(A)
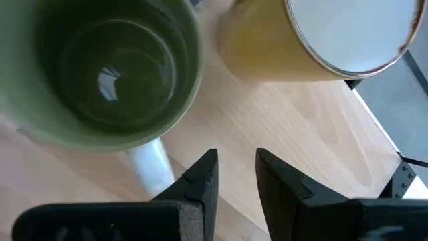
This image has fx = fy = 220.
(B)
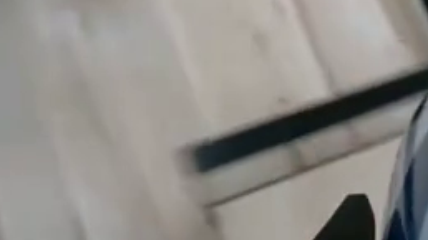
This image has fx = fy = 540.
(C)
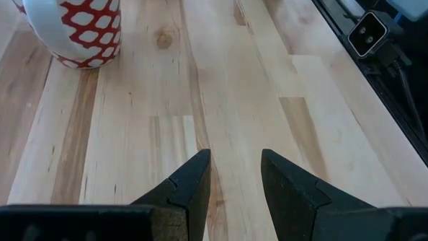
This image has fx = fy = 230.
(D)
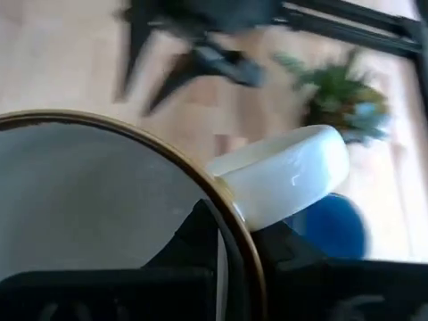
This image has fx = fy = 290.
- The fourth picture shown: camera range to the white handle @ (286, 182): 9.0 centimeters.
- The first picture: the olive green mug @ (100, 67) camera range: 17.8 centimeters.
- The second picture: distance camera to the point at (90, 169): 36.5 centimeters.
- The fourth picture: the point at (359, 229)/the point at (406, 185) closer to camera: The point at (359, 229).
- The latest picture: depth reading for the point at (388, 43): 56.6 centimeters.
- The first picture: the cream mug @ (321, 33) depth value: 10.1 centimeters.
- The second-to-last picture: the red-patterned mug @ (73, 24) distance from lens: 17.9 centimeters.
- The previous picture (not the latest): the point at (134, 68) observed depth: 24.0 centimeters.
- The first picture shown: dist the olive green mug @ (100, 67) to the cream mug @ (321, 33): 16.4 centimeters.
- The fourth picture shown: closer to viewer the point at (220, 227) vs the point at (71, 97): The point at (220, 227).
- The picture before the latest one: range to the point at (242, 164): 19.8 centimeters.
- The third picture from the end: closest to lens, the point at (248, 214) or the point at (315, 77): The point at (248, 214).
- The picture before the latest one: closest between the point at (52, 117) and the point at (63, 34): The point at (63, 34).
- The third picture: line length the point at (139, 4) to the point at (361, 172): 32.2 centimeters.
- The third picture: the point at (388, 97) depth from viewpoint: 27.2 centimeters.
